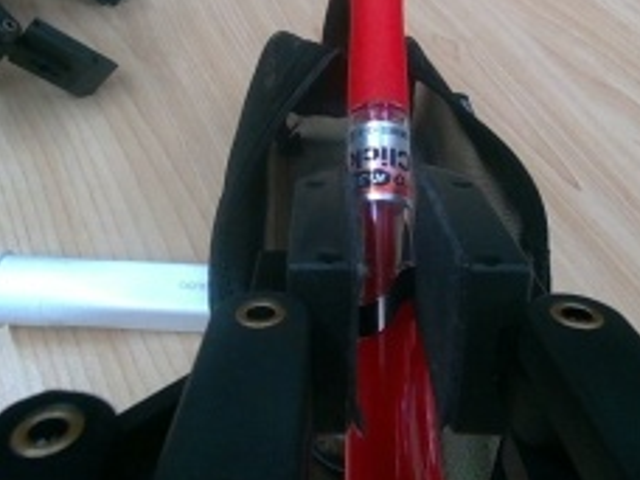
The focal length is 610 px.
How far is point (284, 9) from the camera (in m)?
0.331
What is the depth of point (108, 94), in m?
0.286
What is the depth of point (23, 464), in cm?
5.5
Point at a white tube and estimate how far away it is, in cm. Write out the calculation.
Pixel: (43, 290)
Edge pixels: (94, 327), (96, 263)
Span in pixels = sqrt((96 - 94)^2 + (327 - 263)^2) = 64 px
True span: about 2.2 cm
Distance from the camera = focal length * true span / span in pixels = 610 * 2.2 / 64 = 21.0 cm
